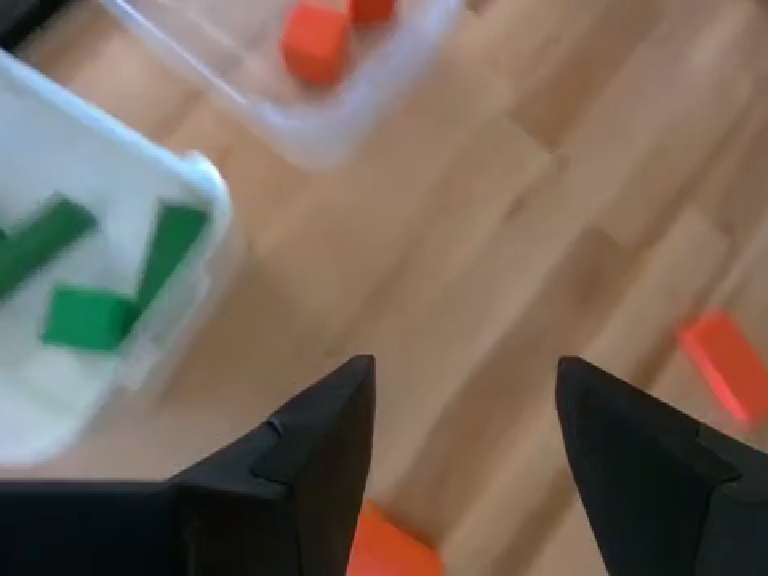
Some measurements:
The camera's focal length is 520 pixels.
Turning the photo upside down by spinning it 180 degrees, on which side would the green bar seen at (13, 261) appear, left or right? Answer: right
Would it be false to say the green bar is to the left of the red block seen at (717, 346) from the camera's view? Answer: no
